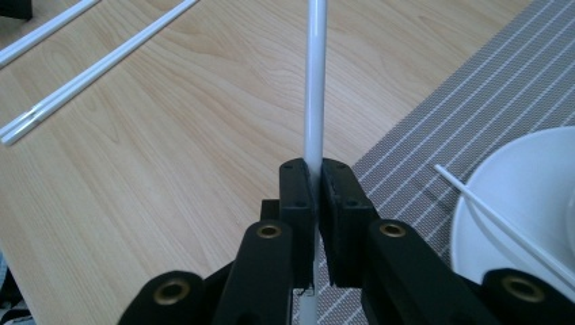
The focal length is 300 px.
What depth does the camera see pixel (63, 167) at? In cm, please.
around 26.5 cm
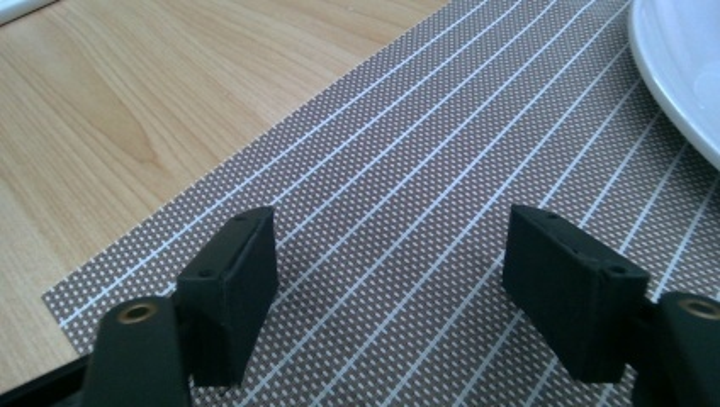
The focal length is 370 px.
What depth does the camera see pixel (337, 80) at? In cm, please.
around 14.9 cm
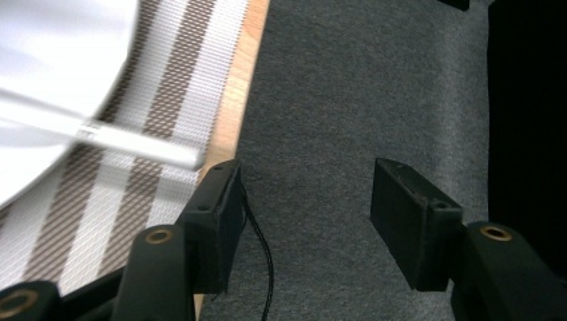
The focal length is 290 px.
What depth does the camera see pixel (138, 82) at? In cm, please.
around 12.1 cm
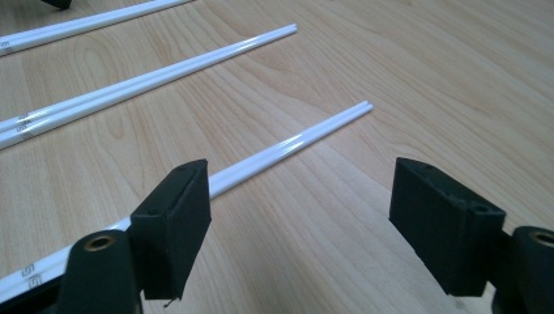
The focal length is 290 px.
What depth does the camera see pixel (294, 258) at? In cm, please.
around 14.4 cm
